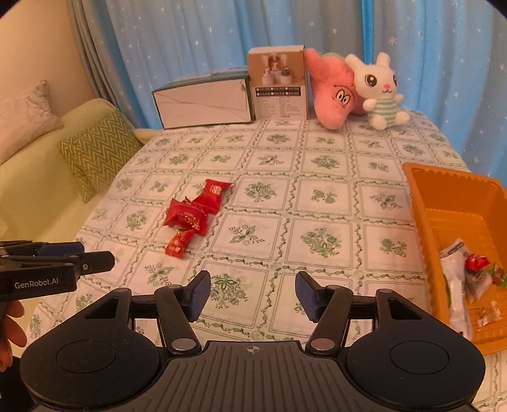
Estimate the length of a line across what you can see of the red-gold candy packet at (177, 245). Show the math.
Actual span ~ 4.2 cm
Edges: (171, 256), (187, 229)
Span in the image = sqrt((187 - 171)**2 + (256 - 229)**2) = 31 px
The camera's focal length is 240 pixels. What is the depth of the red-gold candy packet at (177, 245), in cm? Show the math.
Distance from the camera = focal length * actual span / span in the image = 240 * 4.2 / 31 = 32.5 cm
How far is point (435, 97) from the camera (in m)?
0.532
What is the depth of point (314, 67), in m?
0.457
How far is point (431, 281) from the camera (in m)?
0.203
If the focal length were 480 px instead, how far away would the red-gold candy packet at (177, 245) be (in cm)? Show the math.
Distance from the camera = focal length * actual span / span in the image = 480 * 4.2 / 31 = 65.0 cm
